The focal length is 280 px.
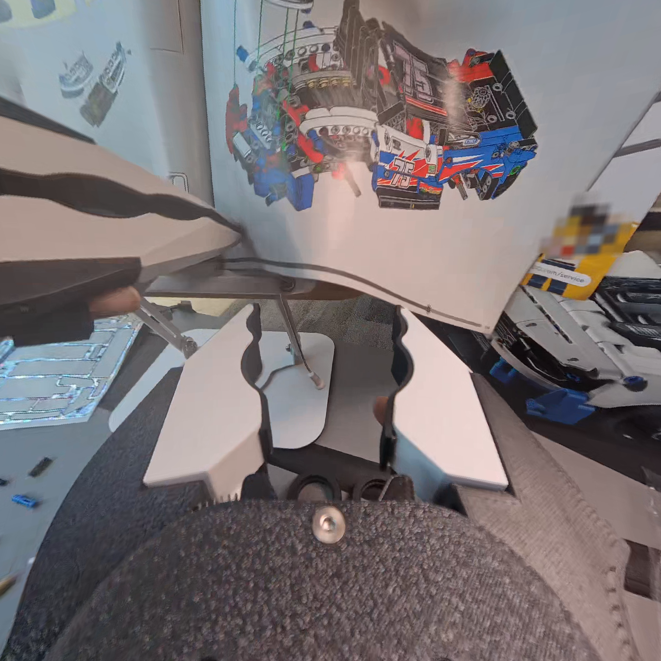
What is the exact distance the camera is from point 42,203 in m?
0.09

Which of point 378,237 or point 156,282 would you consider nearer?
point 378,237

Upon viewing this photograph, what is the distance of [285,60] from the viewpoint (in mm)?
129

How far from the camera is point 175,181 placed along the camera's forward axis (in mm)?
157

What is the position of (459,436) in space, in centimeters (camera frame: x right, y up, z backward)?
(3.2, -2.7, -6.9)

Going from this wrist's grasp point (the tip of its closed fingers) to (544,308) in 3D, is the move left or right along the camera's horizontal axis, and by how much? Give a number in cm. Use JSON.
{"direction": "right", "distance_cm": 15.6}

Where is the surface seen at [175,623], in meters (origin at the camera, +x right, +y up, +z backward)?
(-0.022, -0.041, -0.039)

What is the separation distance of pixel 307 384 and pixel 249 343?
0.22 meters

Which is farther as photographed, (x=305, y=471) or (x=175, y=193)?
(x=305, y=471)

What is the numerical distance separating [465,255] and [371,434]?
184 millimetres

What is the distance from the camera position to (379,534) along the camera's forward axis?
0.158 feet

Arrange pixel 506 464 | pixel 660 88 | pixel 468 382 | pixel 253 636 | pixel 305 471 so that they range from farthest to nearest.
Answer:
pixel 305 471 > pixel 660 88 > pixel 468 382 > pixel 506 464 > pixel 253 636

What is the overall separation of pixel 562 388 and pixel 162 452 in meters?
0.28

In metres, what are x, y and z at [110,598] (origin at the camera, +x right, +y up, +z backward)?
(-0.033, -0.040, -0.041)

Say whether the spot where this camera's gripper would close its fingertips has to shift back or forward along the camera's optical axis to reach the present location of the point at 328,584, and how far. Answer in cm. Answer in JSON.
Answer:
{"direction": "back", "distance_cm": 11.0}

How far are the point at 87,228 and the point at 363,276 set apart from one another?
11.5 cm

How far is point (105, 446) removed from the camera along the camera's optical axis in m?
0.07

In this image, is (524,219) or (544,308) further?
(544,308)

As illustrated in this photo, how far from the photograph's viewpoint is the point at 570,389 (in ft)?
0.72

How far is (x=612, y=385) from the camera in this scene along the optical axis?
0.656ft

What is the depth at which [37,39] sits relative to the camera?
0.545 feet

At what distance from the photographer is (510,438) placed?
0.226ft

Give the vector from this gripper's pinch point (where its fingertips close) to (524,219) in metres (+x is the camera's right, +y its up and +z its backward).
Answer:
(0.114, 0.051, -0.010)

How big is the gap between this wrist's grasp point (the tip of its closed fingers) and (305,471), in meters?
0.17

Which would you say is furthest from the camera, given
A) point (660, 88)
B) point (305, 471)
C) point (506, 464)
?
point (305, 471)

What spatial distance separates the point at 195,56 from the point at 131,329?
0.35 meters

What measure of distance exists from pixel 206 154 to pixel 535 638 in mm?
215
